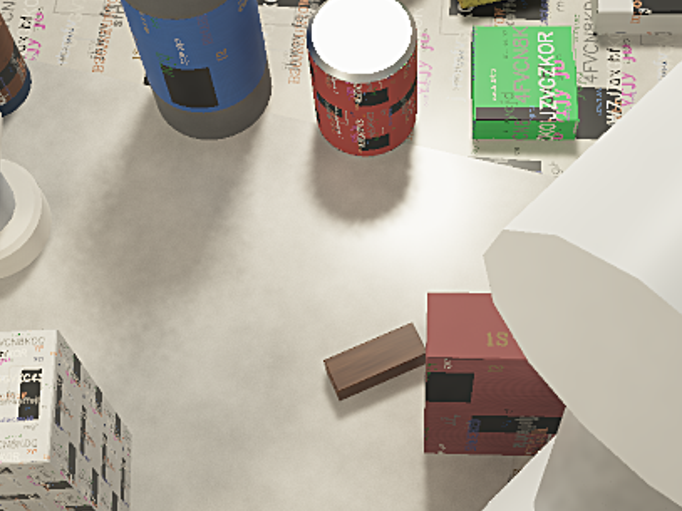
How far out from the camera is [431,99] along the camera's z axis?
94.9 centimetres

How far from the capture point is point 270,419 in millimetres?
852

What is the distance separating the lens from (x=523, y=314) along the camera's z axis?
34.0 centimetres

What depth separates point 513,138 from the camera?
3.048 feet

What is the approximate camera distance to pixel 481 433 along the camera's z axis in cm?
78.9

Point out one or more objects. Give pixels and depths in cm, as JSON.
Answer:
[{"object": "can", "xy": [364, 71], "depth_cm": 83.0}]

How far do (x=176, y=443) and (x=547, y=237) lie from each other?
592 millimetres

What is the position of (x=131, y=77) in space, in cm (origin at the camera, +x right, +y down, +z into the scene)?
(-15.9, -13.5, 97.0)

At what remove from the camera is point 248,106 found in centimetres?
92.1

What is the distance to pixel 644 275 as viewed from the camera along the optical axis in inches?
10.67

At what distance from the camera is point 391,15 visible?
847mm

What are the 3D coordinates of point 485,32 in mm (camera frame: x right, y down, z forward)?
(106, -164, 937)
